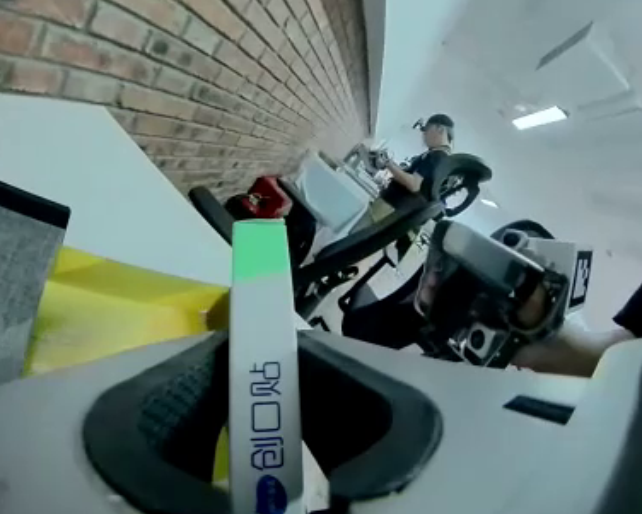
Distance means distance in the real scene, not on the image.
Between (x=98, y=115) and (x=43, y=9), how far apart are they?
19.9 centimetres

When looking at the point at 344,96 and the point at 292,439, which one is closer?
the point at 292,439

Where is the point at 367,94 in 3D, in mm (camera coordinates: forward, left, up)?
(2034, -477, 1395)

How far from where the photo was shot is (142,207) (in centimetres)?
26.5

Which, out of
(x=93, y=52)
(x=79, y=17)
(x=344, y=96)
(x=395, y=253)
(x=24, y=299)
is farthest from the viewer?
(x=344, y=96)

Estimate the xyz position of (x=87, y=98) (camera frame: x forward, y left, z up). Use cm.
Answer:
(27.0, 39.2, 26.3)

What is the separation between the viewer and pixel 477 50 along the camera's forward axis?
2514 mm

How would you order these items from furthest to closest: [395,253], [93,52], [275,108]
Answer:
[395,253] > [275,108] > [93,52]

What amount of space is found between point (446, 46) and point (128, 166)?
4218mm

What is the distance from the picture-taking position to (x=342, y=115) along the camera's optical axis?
1908 millimetres

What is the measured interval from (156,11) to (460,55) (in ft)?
13.408

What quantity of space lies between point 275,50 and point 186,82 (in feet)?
1.096

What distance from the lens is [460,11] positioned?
1.995 m

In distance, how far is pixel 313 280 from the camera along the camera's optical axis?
27.10 inches

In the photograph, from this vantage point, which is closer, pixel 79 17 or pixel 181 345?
pixel 181 345

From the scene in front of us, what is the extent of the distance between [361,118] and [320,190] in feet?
4.325

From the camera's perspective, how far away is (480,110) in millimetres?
3485

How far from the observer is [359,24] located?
0.897 metres

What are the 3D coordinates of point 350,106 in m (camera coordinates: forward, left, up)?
(1.904, -0.291, 1.196)

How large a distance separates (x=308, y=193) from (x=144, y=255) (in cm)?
173.8

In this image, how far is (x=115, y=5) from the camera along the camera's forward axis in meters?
0.186

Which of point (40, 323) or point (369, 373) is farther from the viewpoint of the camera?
point (40, 323)

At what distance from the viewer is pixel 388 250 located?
1.300m
